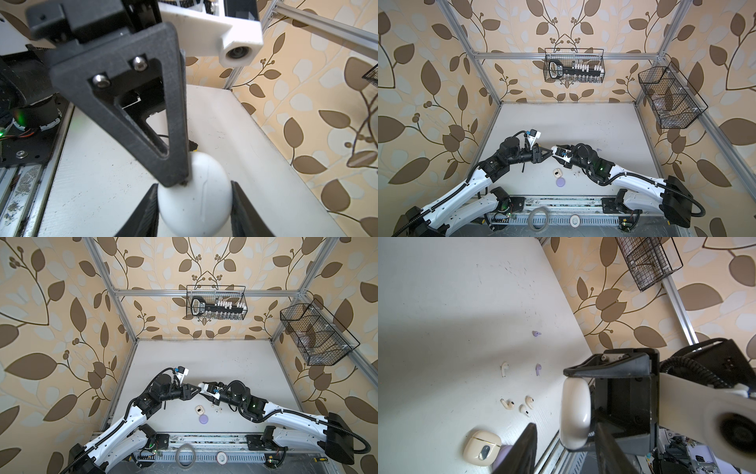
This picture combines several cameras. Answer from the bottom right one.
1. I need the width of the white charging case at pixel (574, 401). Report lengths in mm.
~23mm
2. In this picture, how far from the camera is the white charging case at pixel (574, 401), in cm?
~9.5cm
